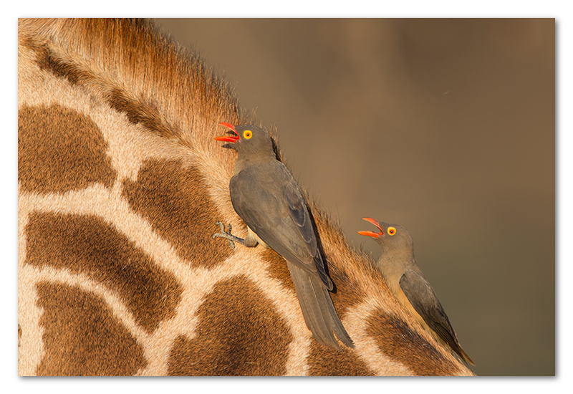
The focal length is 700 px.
Next: overall length of the bird perched on giraffe at 281,226.
around 19.0 centimetres
How wide does the bird perched on giraffe at 281,226 measure?
I'd estimate 6.4 centimetres.
the depth at the bird perched on giraffe at 281,226?
The bird perched on giraffe at 281,226 sits about 52.9 centimetres away.
